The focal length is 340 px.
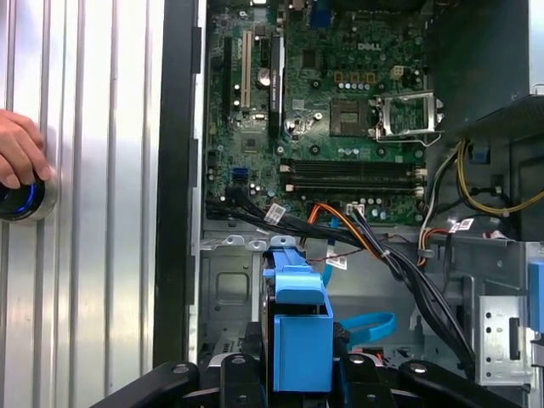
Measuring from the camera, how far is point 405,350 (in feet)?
1.258

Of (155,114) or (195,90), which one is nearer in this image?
(195,90)

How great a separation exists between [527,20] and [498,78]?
0.042 metres

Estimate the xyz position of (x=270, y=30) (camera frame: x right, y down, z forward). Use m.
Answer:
(0.001, -0.202, 0.380)

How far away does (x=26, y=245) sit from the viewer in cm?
38.2

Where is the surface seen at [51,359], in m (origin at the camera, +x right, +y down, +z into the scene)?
(-0.247, 0.172, 0.377)

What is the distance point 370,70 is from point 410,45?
0.057 meters

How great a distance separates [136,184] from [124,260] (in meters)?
0.088

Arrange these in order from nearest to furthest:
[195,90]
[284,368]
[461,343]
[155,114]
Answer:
1. [284,368]
2. [195,90]
3. [461,343]
4. [155,114]

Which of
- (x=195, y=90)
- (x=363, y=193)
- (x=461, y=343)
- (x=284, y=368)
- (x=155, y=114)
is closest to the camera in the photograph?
(x=284, y=368)

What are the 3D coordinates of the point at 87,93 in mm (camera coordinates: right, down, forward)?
(-214, -134, 392)

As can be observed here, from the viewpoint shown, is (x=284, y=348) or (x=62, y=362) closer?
(x=284, y=348)

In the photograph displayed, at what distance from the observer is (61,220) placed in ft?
1.262

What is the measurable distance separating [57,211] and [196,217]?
25.7 cm

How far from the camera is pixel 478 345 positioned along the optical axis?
23.0 cm

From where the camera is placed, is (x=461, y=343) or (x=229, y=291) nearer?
(x=461, y=343)

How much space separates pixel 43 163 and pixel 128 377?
0.256 metres

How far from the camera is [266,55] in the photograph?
0.369 m

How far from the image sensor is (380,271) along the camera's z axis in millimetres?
392

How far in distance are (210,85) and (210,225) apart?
15.7cm

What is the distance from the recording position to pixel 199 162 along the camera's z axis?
0.220 meters

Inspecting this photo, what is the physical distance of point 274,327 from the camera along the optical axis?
0.117 meters

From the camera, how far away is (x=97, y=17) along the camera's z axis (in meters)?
0.396
